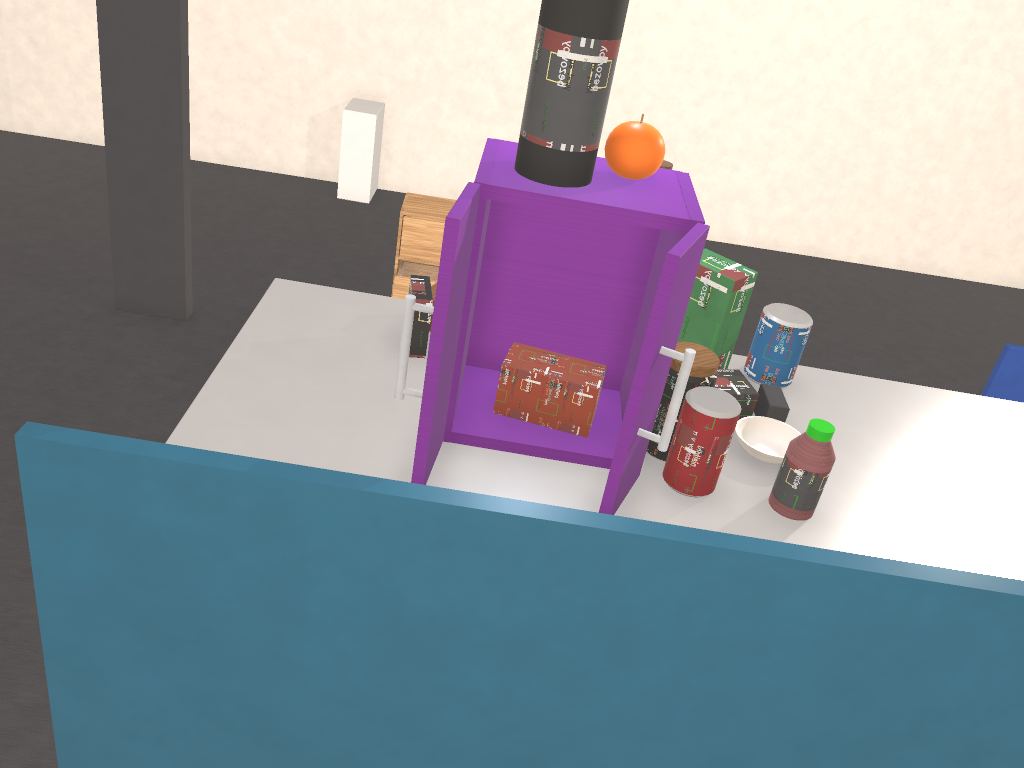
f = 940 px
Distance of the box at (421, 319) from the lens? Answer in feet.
4.2
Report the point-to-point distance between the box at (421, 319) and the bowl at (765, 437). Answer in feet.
1.6
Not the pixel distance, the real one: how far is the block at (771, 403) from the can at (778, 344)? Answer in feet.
0.4
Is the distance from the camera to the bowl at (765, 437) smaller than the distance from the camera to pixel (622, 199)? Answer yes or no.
No
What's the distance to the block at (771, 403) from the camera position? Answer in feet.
4.2
